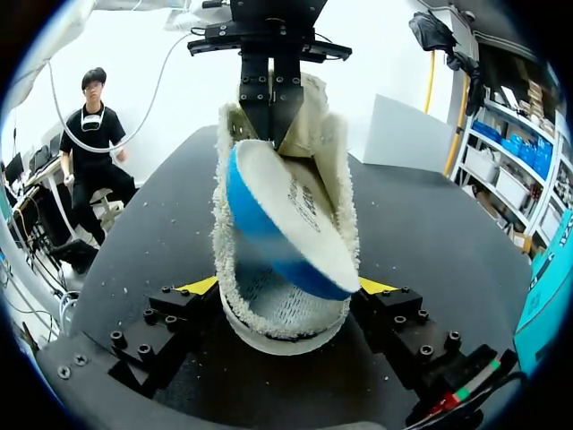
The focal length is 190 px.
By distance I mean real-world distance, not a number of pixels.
How far is point (391, 131) from point (145, 175)? 75.6 inches.
Depth to point (318, 57), please. 5.1 inches.
how far away is point (145, 175) from the camera in this shot 55.4 inches.
Give me the depth of point (338, 159). 4.0 inches.
Depth reading at point (147, 164)? 53.2 inches.
For this image, is point (391, 131) less than 4.8 inches away from the camera? Return a boolean. False
Tell me how far into the scene point (378, 291) sits, measured from the camera. 3.3 inches.
